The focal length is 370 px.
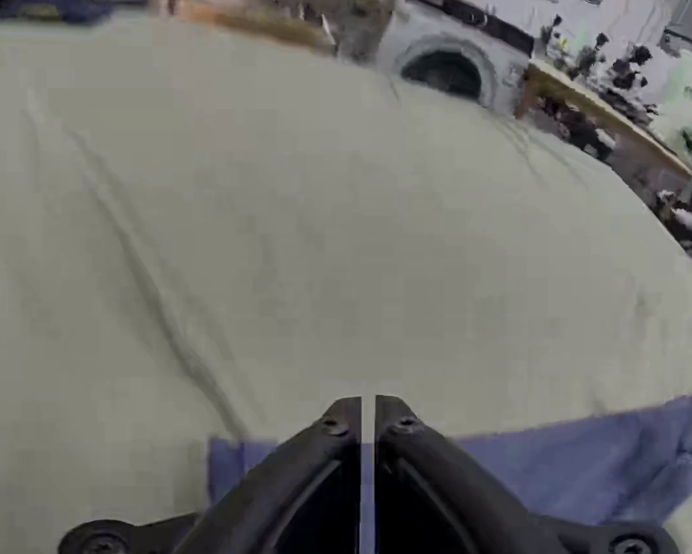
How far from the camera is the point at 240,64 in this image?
1.905 ft

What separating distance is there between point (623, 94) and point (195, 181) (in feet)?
16.048

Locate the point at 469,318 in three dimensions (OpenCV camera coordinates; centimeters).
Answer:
(11.7, 4.1, 34.0)

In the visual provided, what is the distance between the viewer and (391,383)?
0.266 m

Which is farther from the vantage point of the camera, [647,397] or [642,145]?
[642,145]

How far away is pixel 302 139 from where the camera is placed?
0.458 metres

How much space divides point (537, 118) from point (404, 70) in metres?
3.816

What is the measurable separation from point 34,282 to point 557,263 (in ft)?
1.913

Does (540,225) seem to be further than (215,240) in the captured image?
Yes

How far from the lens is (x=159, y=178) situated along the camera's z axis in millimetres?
318

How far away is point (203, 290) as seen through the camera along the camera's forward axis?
261mm

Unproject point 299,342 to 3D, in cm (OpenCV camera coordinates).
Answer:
(-3.3, 4.7, 26.2)

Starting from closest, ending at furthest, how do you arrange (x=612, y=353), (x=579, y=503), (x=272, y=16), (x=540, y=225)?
(x=579, y=503)
(x=612, y=353)
(x=540, y=225)
(x=272, y=16)

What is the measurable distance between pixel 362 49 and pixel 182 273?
1.366 metres

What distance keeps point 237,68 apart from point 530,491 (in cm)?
69.7

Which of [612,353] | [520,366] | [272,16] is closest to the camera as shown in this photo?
[520,366]

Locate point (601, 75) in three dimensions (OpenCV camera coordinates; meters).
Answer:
(3.359, -2.561, 3.599)

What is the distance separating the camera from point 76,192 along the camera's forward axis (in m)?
0.267

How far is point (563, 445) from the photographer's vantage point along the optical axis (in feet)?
0.852

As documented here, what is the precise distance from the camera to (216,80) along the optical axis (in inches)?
19.81

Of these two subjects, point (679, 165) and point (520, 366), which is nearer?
point (520, 366)

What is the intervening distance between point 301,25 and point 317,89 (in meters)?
1.305

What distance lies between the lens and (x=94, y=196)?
0.273 metres
